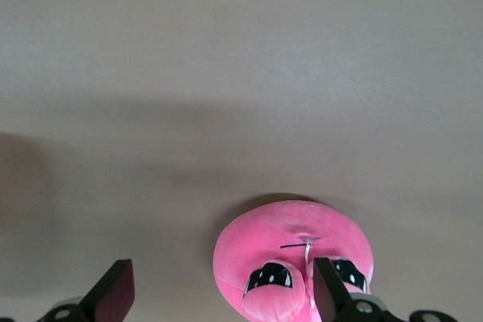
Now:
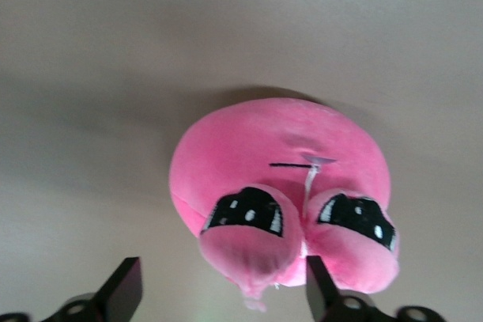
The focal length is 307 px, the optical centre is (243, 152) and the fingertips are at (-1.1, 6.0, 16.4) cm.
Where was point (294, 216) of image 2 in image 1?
[298, 276]
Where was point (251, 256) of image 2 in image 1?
[275, 302]
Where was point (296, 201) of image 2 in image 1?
[299, 267]
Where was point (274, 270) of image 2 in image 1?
[290, 309]
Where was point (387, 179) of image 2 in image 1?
[367, 247]
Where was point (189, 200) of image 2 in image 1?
[230, 280]
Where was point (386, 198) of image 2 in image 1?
[368, 260]
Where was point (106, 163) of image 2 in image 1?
[161, 268]
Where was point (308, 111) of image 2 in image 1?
[301, 208]
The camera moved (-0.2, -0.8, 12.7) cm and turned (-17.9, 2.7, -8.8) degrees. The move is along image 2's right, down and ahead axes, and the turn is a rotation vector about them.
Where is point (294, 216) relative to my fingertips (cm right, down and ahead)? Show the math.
In image 1: (298, 276)
Lens distortion: small
Without the rotation = (298, 276) rotated by (17.9, -2.7, 8.8) degrees = (269, 179)
Parallax in y = 179 − 216 = -37 px
Pixels from centre = 179 − 152 = 27 px
Depth = (focal length × move down − pixels from centre × move ahead) ÷ parallax = (307 × (-0.8) − 27 × 12.7) ÷ (-37) = (-245.6 − 342.9) ÷ (-37) = -588.5 ÷ (-37) = 15.9 cm
Right of the camera = (x − centre x) × depth ÷ focal length = (294 − 243) × 15.9 ÷ 307 = 2.6 cm
Down from the camera = (y − centre y) × depth ÷ focal length = (216 − 152) × 15.9 ÷ 307 = 3.3 cm
Offset = (right, down, depth) − fingertips = (2.6, 3.3, 15.9) − (-1.1, 6.0, 16.4) = (3.7, -2.7, -0.5) cm
If I closed now, would that point be between the fingertips? no
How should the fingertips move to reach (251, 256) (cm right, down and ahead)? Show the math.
In image 1: (275, 302)
Lens distortion: small
Without the rotation = (275, 302) rotated by (17.9, -2.7, 8.8) degrees = (244, 198)
Parallax in y = 198 − 256 = -58 px
Pixels from centre = 198 − 152 = 46 px
Depth = (focal length × move down − pixels from centre × move ahead) ÷ parallax = (307 × (-0.8) − 46 × 12.7) ÷ (-58) = (-245.6 − 584.2) ÷ (-58) = -829.8 ÷ (-58) = 14.3 cm
Right of the camera = (x − centre x) × depth ÷ focal length = (251 − 243) × 14.3 ÷ 307 = 0.4 cm
Down from the camera = (y − centre y) × depth ÷ focal length = (256 − 152) × 14.3 ÷ 307 = 4.8 cm
Offset = (right, down, depth) − fingertips = (0.4, 4.8, 14.3) − (-1.1, 6.0, 16.4) = (1.5, -1.2, -2.1) cm
If I closed now, would that point be between the fingertips? maybe
